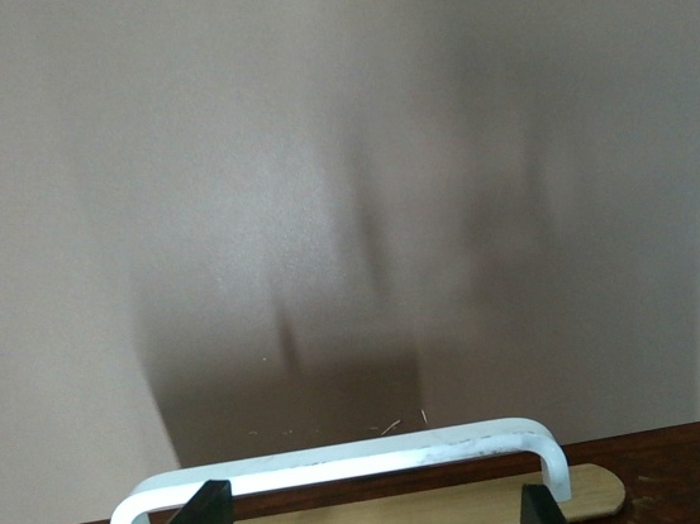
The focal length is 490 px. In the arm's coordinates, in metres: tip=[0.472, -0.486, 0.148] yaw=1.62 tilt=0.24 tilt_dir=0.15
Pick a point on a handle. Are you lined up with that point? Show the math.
Handle: at (356, 458)
Spot straight below the gripper: (385, 328)
Gap right in the picture ~ -0.008 m
Gap up in the picture ~ 0.008 m (measured parallel to the ground, though from here the point appears below the landing spot)
Picture right, in the arm's axes = (cos(yaw), sin(yaw)) = (cos(1.62), sin(1.62)) = (-0.049, 0.999)
Picture up, in the arm's axes = (-sin(yaw), cos(yaw)) = (-0.999, -0.049)
Move = gap right * picture right + gap up * picture up = -0.008 * (-0.049, 0.999) + 0.008 * (-0.999, -0.049) = (-0.008, -0.008) m
Goal = tip + move = (0.472, -0.486) + (-0.008, -0.008) = (0.464, -0.494) m
Length of the move = sqrt((-0.008)**2 + (-0.008)**2) = 0.011 m
Lined up (within 0.02 m)? 0.011 < 0.02, so yes
